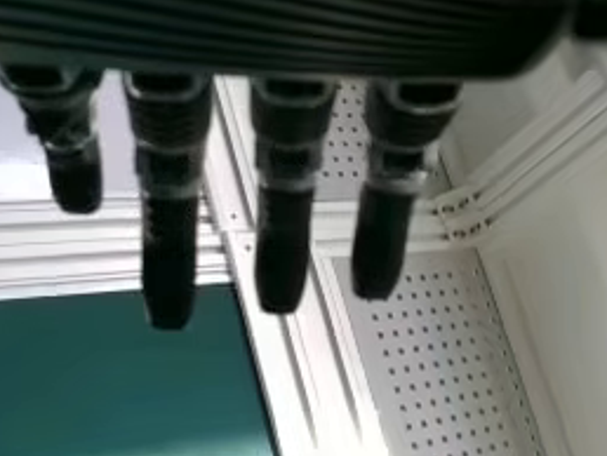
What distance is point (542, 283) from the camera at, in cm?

The depth is 92.1 cm.

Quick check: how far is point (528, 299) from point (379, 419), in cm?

About 21.4 cm, straight-line.

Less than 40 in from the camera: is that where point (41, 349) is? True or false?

True

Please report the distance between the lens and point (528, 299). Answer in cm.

94.3 cm, roughly.

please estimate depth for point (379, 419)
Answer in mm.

The camera is 849 mm from point (379, 419).

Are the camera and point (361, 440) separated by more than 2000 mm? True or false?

False

